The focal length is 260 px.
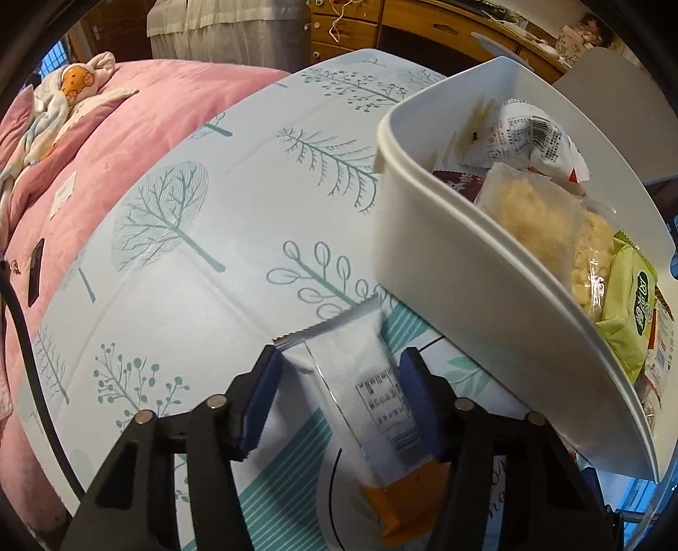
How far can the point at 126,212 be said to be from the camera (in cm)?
14.6

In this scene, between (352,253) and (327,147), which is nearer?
(352,253)

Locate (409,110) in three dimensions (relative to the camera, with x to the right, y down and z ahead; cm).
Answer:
(2.3, -5.7, 6.8)

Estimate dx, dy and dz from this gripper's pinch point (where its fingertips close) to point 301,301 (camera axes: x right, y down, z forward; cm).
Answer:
(-1.8, -2.7, 0.1)

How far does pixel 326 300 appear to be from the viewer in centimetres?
13.3

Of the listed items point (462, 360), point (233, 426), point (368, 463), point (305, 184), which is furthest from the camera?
point (305, 184)

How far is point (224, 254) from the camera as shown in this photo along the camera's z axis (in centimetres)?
13.9

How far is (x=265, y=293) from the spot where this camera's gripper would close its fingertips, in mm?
49

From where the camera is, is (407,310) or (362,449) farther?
(407,310)

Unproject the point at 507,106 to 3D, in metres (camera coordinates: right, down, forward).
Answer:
(0.130, -0.139, 0.131)

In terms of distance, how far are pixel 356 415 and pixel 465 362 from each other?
65mm

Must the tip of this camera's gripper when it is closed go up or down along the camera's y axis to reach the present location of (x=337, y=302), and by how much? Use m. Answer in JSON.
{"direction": "up", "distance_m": 0.027}

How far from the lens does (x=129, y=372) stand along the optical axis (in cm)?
11.2

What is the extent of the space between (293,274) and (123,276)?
0.12m

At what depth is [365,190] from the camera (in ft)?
0.52

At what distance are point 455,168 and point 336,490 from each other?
21.8cm

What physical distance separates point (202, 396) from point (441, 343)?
0.13m

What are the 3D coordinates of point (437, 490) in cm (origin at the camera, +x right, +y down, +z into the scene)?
(5.3, 10.7, 9.9)

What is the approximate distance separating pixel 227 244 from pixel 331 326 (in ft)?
0.25

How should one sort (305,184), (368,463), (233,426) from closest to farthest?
1. (233,426)
2. (368,463)
3. (305,184)

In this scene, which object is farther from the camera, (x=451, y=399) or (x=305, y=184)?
(x=305, y=184)

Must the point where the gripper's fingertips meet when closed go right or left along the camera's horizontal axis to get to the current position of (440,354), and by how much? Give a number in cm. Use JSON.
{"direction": "right", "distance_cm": 5.4}

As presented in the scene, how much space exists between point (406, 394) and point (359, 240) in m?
0.09

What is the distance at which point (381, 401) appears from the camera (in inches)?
4.23

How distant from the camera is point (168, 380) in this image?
0.11m

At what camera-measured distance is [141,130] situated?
350mm

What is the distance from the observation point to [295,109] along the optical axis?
0.614ft
